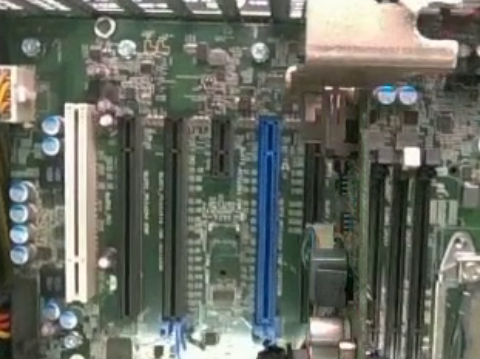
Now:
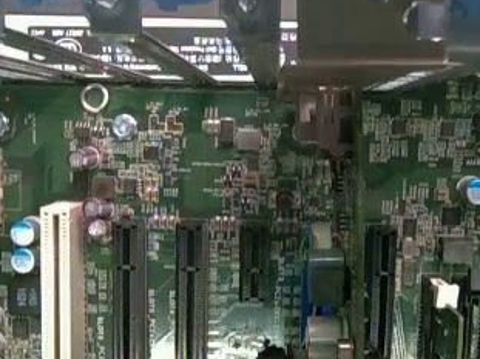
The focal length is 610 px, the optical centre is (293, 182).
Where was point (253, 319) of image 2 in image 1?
[222, 193]
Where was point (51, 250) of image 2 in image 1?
[72, 136]
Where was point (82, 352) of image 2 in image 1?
[94, 216]
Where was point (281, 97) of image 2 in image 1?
[241, 27]
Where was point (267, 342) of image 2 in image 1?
[232, 211]
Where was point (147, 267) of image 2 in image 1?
[143, 152]
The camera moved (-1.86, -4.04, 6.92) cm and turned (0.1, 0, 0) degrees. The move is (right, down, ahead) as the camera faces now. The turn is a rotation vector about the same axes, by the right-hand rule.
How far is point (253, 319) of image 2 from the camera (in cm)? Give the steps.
Match in image 1: (222, 193)
Lens distortion: small
Corrected for the turn = (222, 193) rotated by (-0.1, 0, 0) degrees = (222, 194)
Shift in y = 194 - 319 = -125 px
Pixels from centre = 194 - 182 = 12 px
Depth = (focal length × move down - pixels from centre × move ahead) / shift = (610 × (-4.04) - 12 × 6.92) / (-125) = (-2464.4 - 83.04) / (-125) = -2547.44 / (-125) = 20.4 cm
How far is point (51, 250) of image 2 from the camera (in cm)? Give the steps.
Match in image 1: (72, 136)
Lens distortion: small
Corrected for the turn = (72, 136) rotated by (-0.1, 0, 0) degrees = (72, 137)
Shift in y = 137 - 250 = -113 px
Pixels from centre = 137 - 182 = -45 px
Depth = (focal length × move down - pixels from centre × move ahead) / shift = (610 × (-4.04) - (-45) × 6.92) / (-113) = (-2464.4 - (-311.4)) / (-113) = -2153 / (-113) = 19.1 cm
